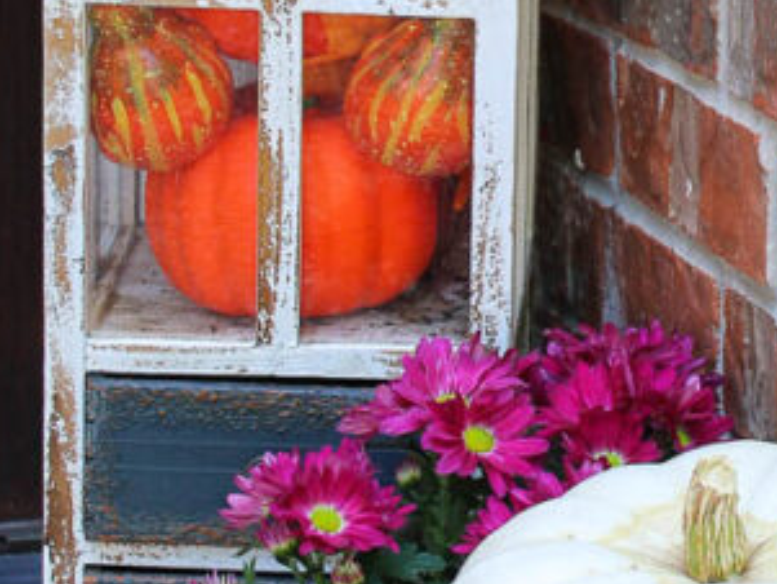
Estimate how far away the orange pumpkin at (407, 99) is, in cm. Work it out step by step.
Edges: (410, 19), (410, 177)
Actual size ~ 12.3 cm
Size in pixels = 177 - 19 = 158 px
Focal length ~ 3240 px
Distance from the camera = focal length * actual size / size in pixels = 3240 * 12.3 / 158 = 252.2 cm
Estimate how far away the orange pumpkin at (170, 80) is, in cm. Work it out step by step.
Edges: (161, 10), (161, 173)
Actual size ~ 12.8 cm
Size in pixels = 173 - 10 = 163 px
Distance from the camera = focal length * actual size / size in pixels = 3240 * 12.8 / 163 = 254.4 cm
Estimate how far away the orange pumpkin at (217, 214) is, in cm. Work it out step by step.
Edges: (143, 214), (439, 214)
Actual size ~ 23.3 cm
Size in pixels = 439 - 143 = 296 px
Distance from the camera = focal length * actual size / size in pixels = 3240 * 23.3 / 296 = 255.0 cm
